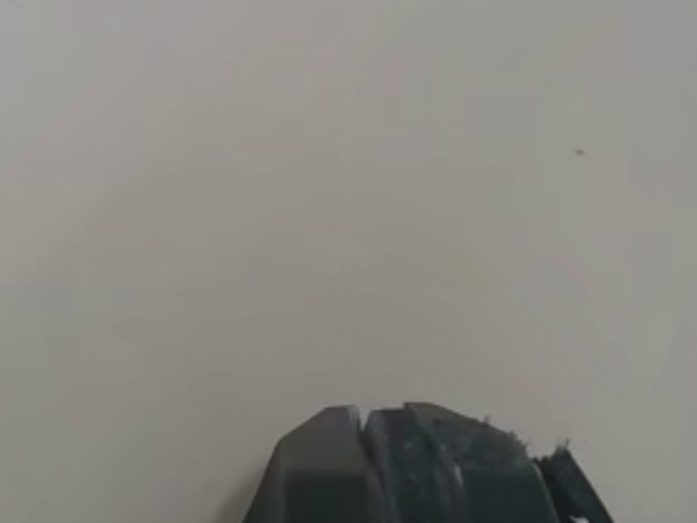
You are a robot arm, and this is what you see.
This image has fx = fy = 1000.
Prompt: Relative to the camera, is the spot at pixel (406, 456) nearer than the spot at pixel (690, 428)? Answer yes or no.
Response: yes

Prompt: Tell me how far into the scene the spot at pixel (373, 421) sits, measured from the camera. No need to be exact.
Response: 79 mm

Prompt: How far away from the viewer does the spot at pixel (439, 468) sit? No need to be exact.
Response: 71 mm

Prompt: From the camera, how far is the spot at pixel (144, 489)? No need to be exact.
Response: 95 mm

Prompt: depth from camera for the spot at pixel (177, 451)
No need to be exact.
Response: 97 mm

